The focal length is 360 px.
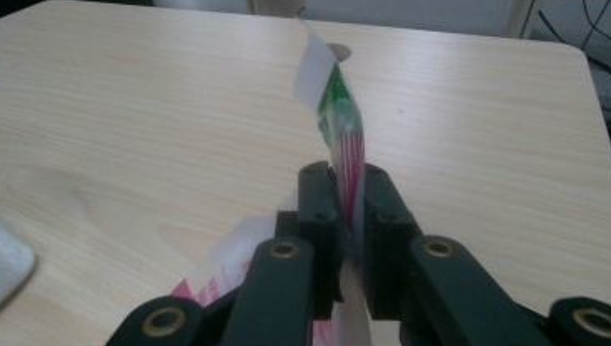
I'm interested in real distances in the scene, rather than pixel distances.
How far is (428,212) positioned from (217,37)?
1.169 feet

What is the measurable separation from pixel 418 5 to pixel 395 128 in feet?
7.244

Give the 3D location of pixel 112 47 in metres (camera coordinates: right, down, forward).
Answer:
(-0.249, -0.162, 0.461)

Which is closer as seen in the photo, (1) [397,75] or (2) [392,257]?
(2) [392,257]

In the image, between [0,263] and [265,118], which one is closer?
[0,263]

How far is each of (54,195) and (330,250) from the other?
27.7cm

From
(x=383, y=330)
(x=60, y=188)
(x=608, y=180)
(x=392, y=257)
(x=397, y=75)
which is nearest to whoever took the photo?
(x=392, y=257)

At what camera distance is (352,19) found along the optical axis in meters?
2.108

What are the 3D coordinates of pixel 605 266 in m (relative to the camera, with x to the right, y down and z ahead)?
(0.165, 0.052, 0.199)

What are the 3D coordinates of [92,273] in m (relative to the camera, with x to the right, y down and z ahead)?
(-0.130, 0.061, 0.220)

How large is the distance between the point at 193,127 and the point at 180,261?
140 mm

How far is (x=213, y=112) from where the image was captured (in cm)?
33.7

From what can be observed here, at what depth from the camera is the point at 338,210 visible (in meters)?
0.083

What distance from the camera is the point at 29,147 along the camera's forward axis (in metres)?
0.320

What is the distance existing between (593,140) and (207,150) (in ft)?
0.985

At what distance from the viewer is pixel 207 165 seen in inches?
11.16

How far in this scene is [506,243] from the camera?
214mm

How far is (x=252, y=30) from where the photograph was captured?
46.8 cm

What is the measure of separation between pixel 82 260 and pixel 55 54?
360mm

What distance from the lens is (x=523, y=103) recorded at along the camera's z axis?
1.020 feet

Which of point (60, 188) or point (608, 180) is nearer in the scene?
point (608, 180)

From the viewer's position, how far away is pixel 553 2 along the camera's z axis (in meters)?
1.541

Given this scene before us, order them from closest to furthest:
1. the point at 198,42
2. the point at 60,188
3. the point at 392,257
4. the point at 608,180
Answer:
1. the point at 392,257
2. the point at 608,180
3. the point at 60,188
4. the point at 198,42
